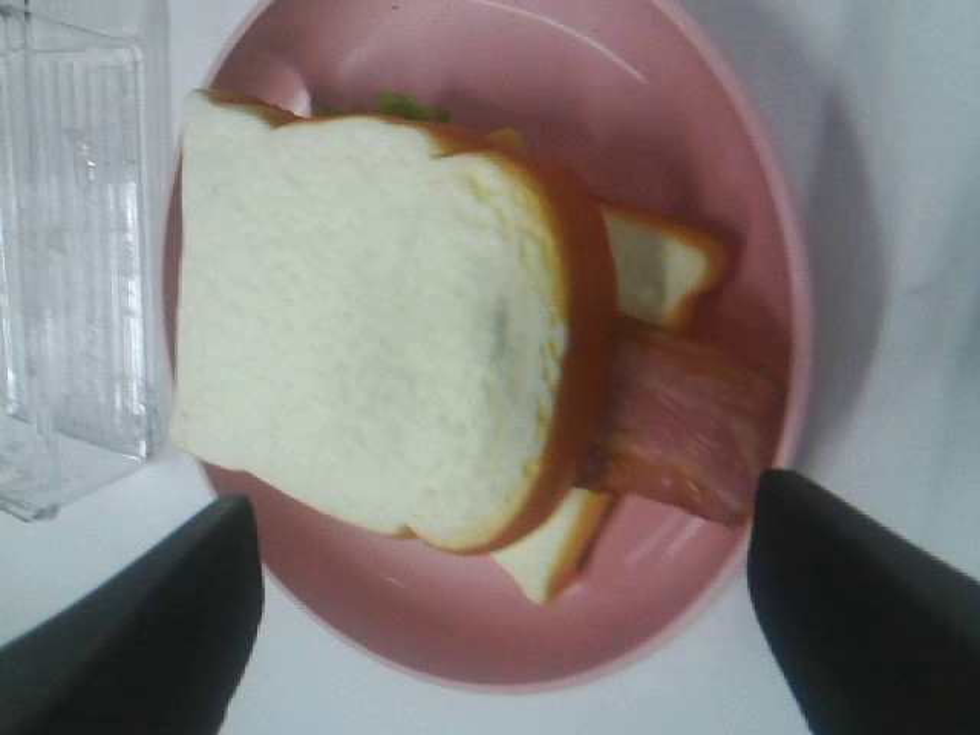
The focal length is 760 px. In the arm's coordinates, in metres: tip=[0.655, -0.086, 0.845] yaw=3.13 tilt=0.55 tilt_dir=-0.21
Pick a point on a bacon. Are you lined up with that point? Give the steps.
Bacon: at (689, 429)
Where the gripper would land: (636, 409)
Offset right in the picture ≈ 0.012 m
Offset up in the picture ≈ -0.003 m
Picture right, in the arm's axes = (cos(yaw), sin(yaw)) = (cos(3.13), sin(3.13)) = (-1.000, 0.012)
Picture up, in the arm's axes = (-sin(yaw), cos(yaw)) = (-0.012, -1.000)
Move = offset right * picture right + offset up * picture up = 0.012 * (-1.000, 0.012) + (-0.003) * (-0.012, -1.000) = (-0.012, 0.003) m
New position = tip + move = (0.655, -0.086) + (-0.012, 0.003) = (0.643, -0.083) m
Length of the move = sqrt((-0.012)^2 + 0.003^2) = 0.012 m
Lined up (within 0.02 m)? 0.012 < 0.02, so yes
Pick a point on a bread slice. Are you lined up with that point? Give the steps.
Bread slice: at (395, 305)
Where the gripper would land: (636, 409)
Offset right in the picture ≈ -0.050 m
Offset up in the picture ≈ 0.023 m
Picture right, in the arm's axes = (cos(yaw), sin(yaw)) = (cos(3.13), sin(3.13)) = (-1.000, 0.012)
Picture up, in the arm's axes = (-sin(yaw), cos(yaw)) = (-0.012, -1.000)
Move = offset right * picture right + offset up * picture up = -0.050 * (-1.000, 0.012) + 0.023 * (-0.012, -1.000) = (0.050, -0.024) m
New position = tip + move = (0.655, -0.086) + (0.050, -0.024) = (0.705, -0.110) m
Length of the move = sqrt(0.050^2 + (-0.024)^2) = 0.055 m
Lined up (within 0.02 m)? 0.055 >= 0.02, so no
